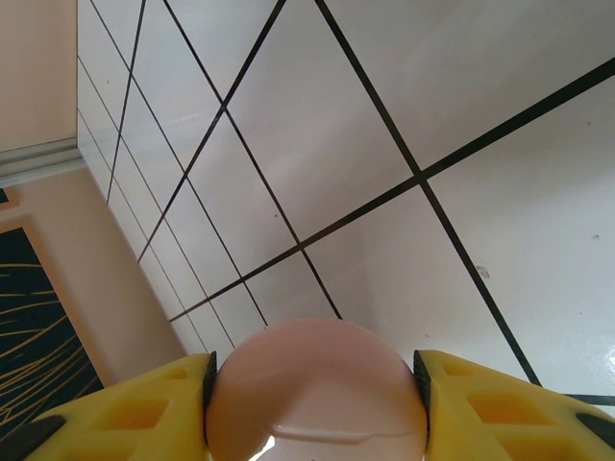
[request] Depth reading at pixel (438, 418)?
Options: 15.5 centimetres | 4.8 centimetres | 10.5 centimetres | 7.1 centimetres
[reply] 7.1 centimetres
[request] How far from the camera would you say pixel (210, 411) is?
Options: 4.2 centimetres | 8.0 centimetres
[reply] 8.0 centimetres
[request] Work out which of pixel (578, 98) and pixel (492, 255) is closer to the camera.
Options: pixel (578, 98) | pixel (492, 255)
[reply] pixel (578, 98)
[request] how far away is pixel (210, 411) from pixel (180, 226)
Options: 31.5 centimetres | 146.9 centimetres | 68.0 centimetres | 14.6 centimetres
[reply] 31.5 centimetres
[request] What's the depth of pixel (180, 226) in this frame?
Options: 55.6 centimetres | 37.3 centimetres | 82.8 centimetres
[reply] 37.3 centimetres
[request] In terms of distance to the camera, which is greater: pixel (133, 124) or pixel (81, 411)?
Options: pixel (133, 124) | pixel (81, 411)
[reply] pixel (133, 124)
